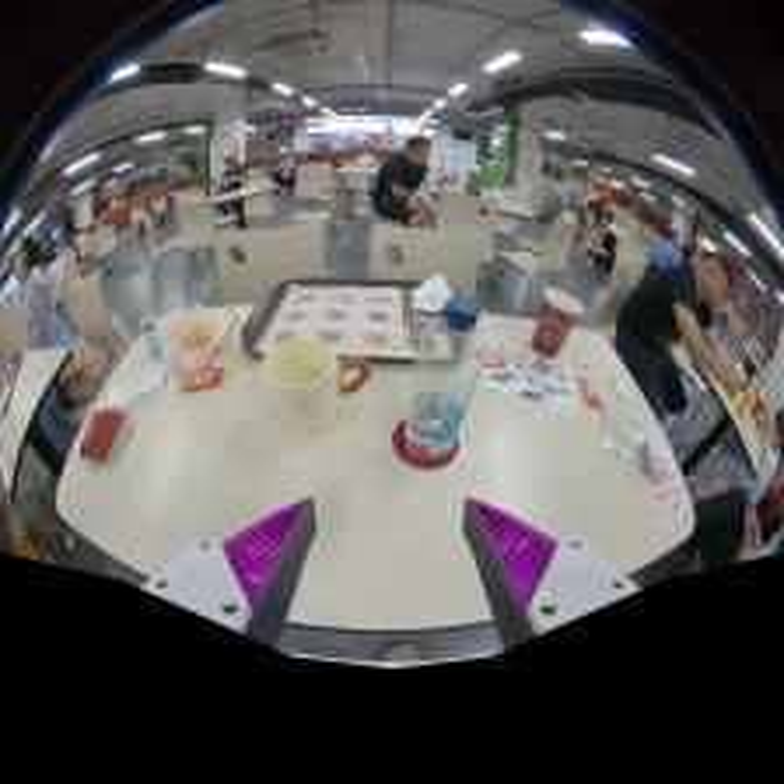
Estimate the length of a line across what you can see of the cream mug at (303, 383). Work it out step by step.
Physical size ≈ 10.2 cm
Edge pixels: (278, 411), (332, 351)
Apparent size = √((332 − 278)² + (411 − 351)²) = 81 px
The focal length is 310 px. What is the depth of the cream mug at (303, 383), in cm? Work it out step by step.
Distance = focal length × physical size ÷ apparent size = 310 × 10.2 ÷ 81 = 39.0 cm
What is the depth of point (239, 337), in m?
0.540
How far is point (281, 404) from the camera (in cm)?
35.1
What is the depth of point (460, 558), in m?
0.297
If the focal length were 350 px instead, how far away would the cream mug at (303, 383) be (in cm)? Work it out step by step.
Distance = focal length × physical size ÷ apparent size = 350 × 10.2 ÷ 81 = 44.1 cm
